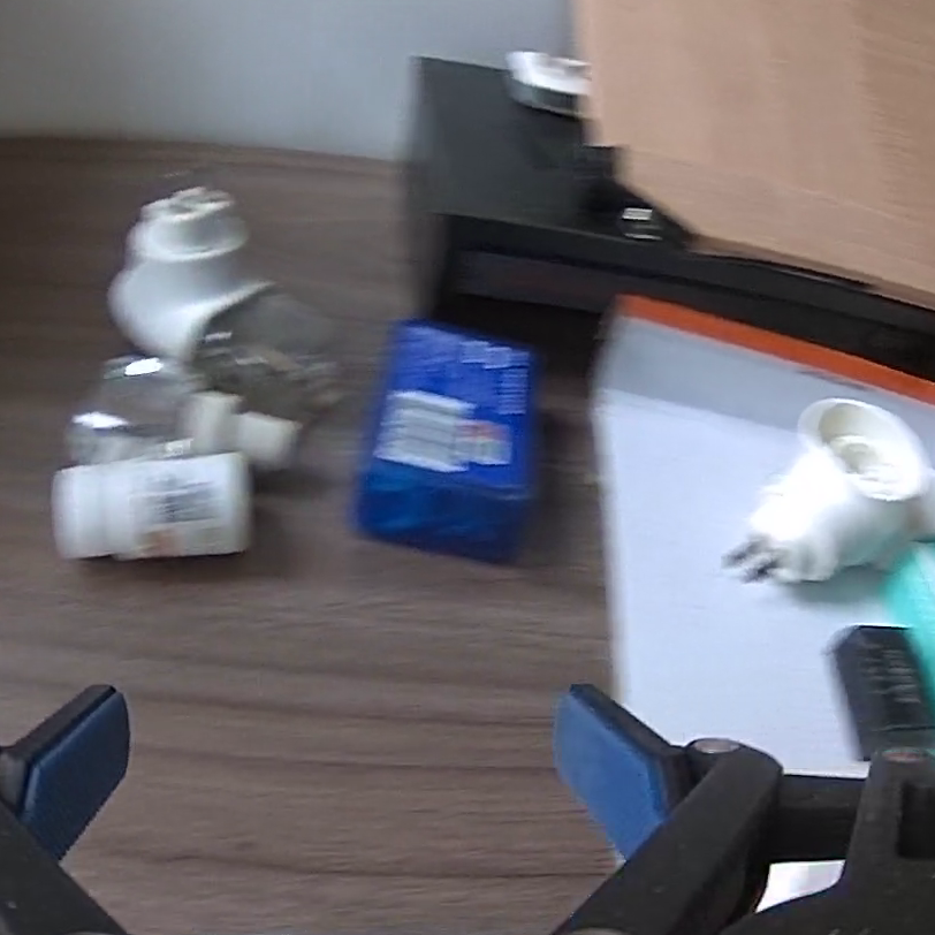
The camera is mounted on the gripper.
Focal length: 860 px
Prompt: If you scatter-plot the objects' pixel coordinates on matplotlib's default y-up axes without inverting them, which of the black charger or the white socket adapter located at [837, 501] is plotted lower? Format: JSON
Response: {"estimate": "the white socket adapter"}

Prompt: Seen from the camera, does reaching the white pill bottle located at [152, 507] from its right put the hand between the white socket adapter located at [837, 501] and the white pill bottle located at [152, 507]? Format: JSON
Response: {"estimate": "yes"}

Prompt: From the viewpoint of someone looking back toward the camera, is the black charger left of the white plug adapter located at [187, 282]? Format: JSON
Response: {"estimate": "yes"}

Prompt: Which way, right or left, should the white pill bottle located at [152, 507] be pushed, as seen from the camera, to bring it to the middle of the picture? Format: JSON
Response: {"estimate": "right"}

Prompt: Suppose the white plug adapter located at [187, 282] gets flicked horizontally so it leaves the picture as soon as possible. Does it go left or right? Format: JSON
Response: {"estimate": "left"}

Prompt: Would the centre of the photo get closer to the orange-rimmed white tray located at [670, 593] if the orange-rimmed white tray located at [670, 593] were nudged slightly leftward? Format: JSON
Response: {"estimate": "yes"}

